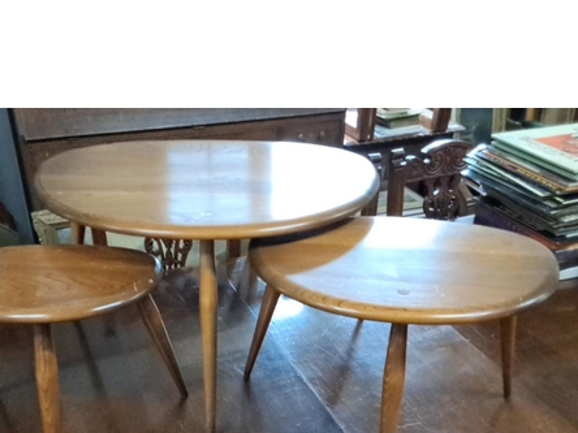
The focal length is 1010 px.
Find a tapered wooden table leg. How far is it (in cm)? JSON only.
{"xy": [210, 332], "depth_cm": 186.0}
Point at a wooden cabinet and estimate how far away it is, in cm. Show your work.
Location: (164, 126)
Edges: (18, 134), (344, 118)
Apparent span = √((344 - 18)² + (134 - 118)²) = 326 px
Actual span ≈ 79.5 cm
Distance = focal length × actual span / apparent span = 1010 × 79.5 / 326 = 246.3 cm
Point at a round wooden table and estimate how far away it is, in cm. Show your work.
Location: (206, 200)
Edges: (39, 198), (370, 198)
Apparent span = 370 - 39 = 331 px
Actual span ≈ 62.1 cm
Distance = focal length × actual span / apparent span = 1010 × 62.1 / 331 = 189.5 cm
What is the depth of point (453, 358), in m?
2.230
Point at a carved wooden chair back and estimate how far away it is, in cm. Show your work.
Location: (431, 180)
Edges: (388, 186), (461, 174)
Apparent span = √((461 - 388)² + (186 - 174)²) = 74 px
Actual span ≈ 18.4 cm
Distance = focal length × actual span / apparent span = 1010 × 18.4 / 74 = 251.1 cm
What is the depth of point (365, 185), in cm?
193.6
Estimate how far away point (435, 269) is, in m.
1.753
